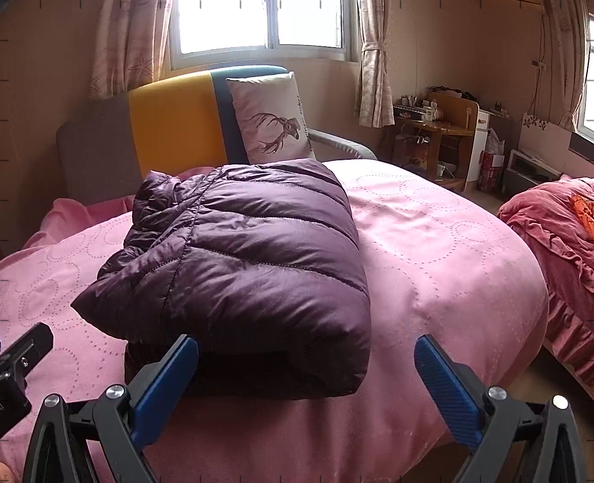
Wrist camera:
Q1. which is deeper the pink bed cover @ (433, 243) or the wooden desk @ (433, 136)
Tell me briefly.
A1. That would be the wooden desk.

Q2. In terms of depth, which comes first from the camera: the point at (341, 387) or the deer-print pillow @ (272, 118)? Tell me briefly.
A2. The point at (341, 387) sits closer.

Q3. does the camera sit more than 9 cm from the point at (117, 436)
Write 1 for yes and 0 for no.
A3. 0

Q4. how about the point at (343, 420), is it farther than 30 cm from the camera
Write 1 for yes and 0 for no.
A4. 0

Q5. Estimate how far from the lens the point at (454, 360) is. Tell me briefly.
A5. It's 20.7 cm away.

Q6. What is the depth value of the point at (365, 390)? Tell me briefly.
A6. About 19.3 cm from the camera.

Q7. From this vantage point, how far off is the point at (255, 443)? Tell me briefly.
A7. The point at (255, 443) sits about 15.6 cm away.

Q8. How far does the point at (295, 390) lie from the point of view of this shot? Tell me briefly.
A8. About 15.7 cm from the camera.

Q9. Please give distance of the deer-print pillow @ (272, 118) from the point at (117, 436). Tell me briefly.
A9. Roughly 114.2 cm in a straight line.

